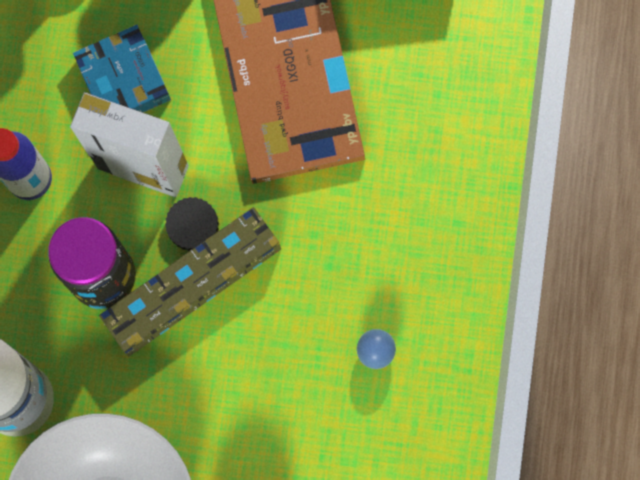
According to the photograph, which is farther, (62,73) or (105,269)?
(62,73)

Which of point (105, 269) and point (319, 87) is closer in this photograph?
point (105, 269)

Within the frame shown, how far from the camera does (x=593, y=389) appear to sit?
2.90 m

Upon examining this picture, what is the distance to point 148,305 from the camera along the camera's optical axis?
200.4cm

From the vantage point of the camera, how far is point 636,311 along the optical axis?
292.4 cm

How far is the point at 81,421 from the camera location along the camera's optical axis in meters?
1.97

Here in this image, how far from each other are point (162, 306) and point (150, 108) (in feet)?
0.73

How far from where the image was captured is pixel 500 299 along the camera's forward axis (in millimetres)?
2029

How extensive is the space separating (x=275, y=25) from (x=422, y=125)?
18.6 centimetres

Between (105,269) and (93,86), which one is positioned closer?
(105,269)

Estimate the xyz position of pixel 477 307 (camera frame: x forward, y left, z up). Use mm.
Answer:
(2028, -161, -69)

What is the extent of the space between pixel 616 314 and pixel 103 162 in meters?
1.13

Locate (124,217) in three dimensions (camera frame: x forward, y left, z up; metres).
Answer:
(2.064, 0.203, 0.023)

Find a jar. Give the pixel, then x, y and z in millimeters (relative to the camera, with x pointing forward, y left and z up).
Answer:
(91, 262), at (1917, 220, -22)

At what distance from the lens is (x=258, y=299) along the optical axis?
2.04 meters

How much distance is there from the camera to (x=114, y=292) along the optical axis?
78.31 inches

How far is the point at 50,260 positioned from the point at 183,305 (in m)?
0.15

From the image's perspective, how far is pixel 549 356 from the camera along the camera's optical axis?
9.567ft
